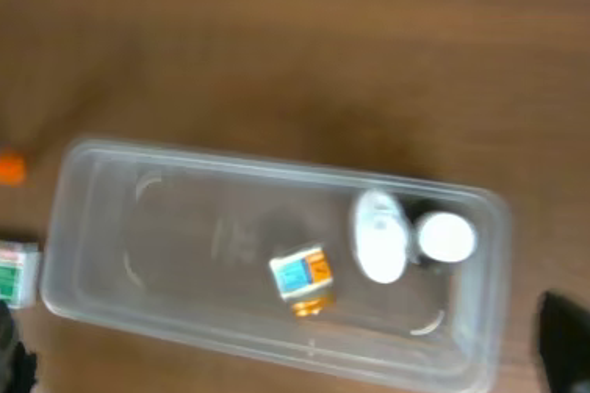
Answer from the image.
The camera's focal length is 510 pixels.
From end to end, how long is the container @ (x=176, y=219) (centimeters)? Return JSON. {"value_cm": 32.4}
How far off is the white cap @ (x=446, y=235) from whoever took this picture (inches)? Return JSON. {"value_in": 12.4}
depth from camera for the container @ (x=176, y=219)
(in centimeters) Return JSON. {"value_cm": 47.2}
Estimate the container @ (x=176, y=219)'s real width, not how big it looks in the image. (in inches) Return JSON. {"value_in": 6.7}
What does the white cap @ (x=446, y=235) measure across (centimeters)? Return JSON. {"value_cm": 3.6}
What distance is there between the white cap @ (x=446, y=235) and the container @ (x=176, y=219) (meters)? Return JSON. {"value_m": 0.249}
